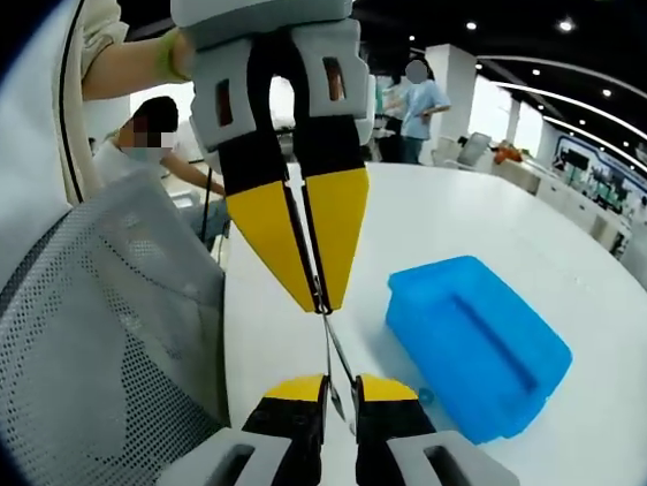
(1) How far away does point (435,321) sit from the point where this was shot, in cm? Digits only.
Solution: 22
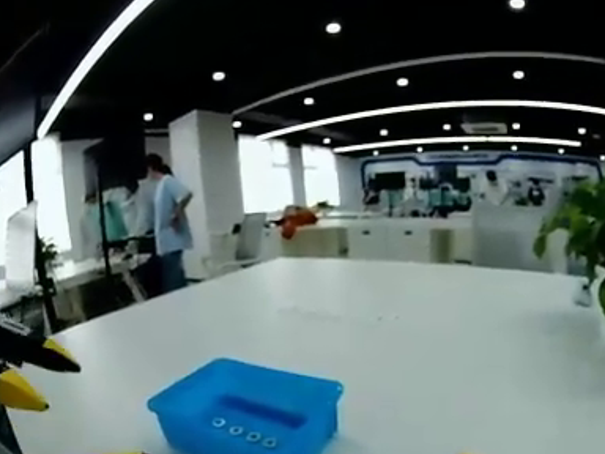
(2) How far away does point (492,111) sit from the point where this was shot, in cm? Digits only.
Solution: 452
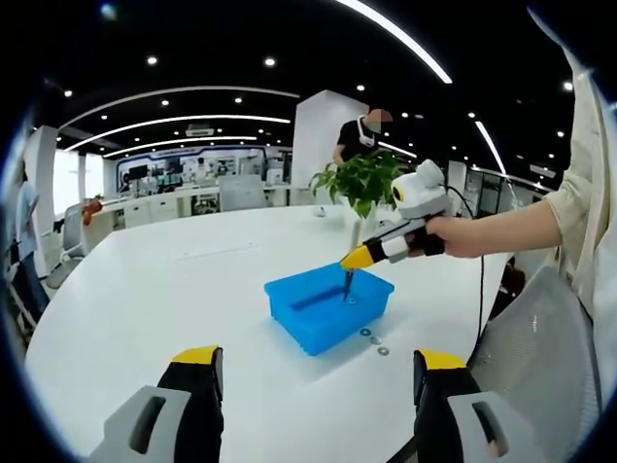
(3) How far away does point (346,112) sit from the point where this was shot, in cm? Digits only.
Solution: 288
